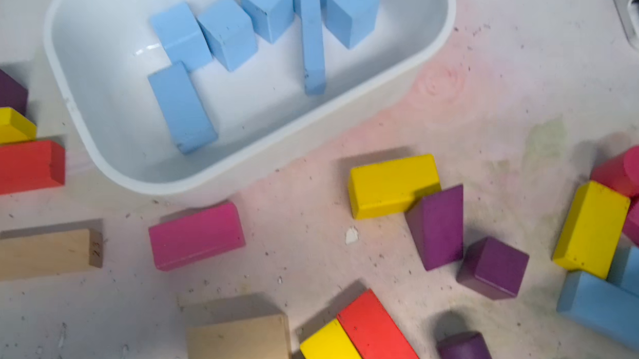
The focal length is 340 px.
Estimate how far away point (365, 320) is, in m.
0.221
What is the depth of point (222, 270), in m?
0.241
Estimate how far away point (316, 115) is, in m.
0.199
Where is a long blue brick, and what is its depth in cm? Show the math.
Pixel: (598, 304)
Edge pixels: (603, 334), (624, 290)
Apparent span = √((624 − 603)² + (334 − 290)²) = 49 px
Physical span ≈ 3.1 cm
Depth = focal length × physical span / apparent span = 340 × 3.1 / 49 = 21.5 cm
